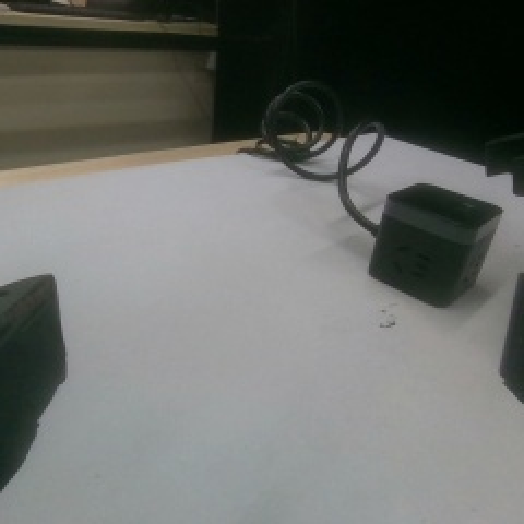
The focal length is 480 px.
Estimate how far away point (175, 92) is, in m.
1.662
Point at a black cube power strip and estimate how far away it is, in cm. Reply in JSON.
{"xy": [439, 223], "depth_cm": 28.2}
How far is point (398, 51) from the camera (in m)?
0.911
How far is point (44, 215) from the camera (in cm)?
35.5
